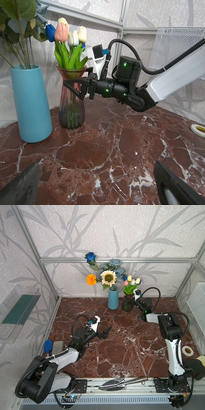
- The tall blue ceramic vase at (31, 104) left of the gripper? True or false?
- true
- The tall blue ceramic vase at (31, 104): still ahead of the fingertips after they advance 0.1 m in the direction they face? True or false?
- true
